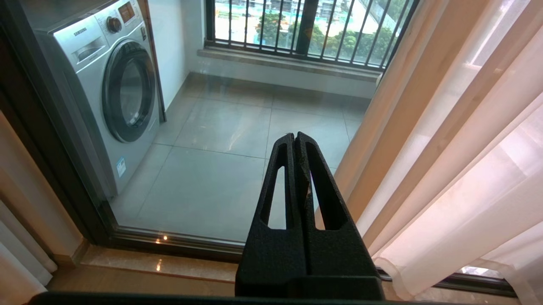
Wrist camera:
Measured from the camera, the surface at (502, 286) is 1204 mm away.
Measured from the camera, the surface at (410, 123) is 540 mm away.
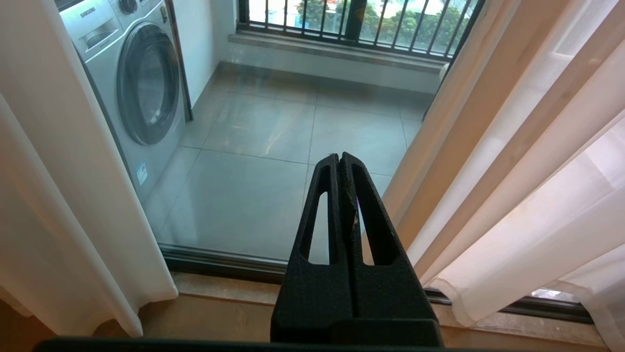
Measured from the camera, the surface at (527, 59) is 435 mm away.
